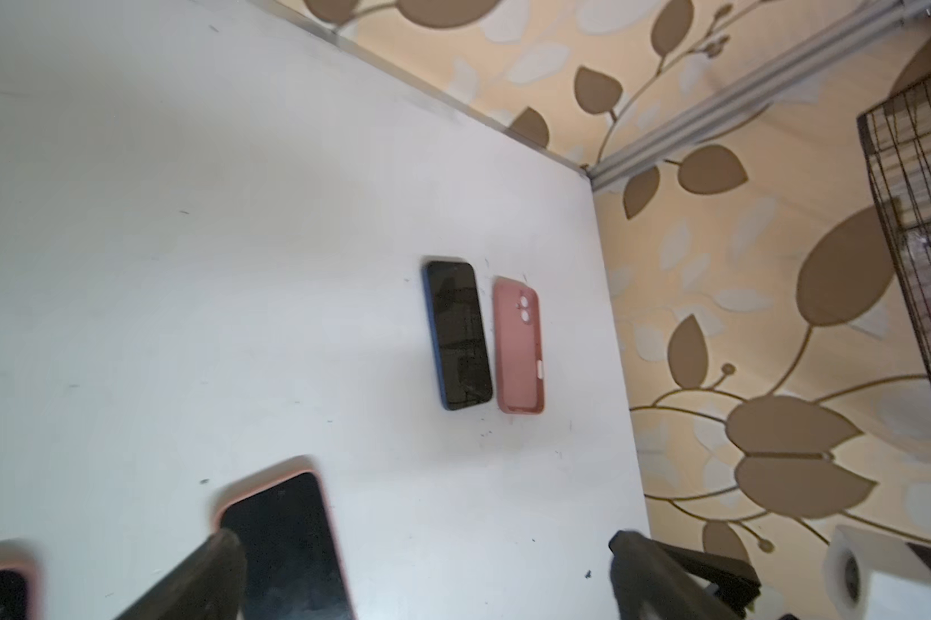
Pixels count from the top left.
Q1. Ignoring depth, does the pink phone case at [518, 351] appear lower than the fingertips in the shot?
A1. No.

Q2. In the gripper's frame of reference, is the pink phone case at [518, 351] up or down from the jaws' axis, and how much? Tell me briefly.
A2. Move the gripper 13.1 cm down.

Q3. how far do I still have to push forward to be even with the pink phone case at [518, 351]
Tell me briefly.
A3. 34.3 cm forward.

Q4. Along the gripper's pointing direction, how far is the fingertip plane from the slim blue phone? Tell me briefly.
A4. Approx. 28.3 cm.

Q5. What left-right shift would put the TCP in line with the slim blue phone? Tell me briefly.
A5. Estimate: 3.9 cm right.

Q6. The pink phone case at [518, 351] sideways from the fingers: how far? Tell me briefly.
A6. Estimate: 11.4 cm right.

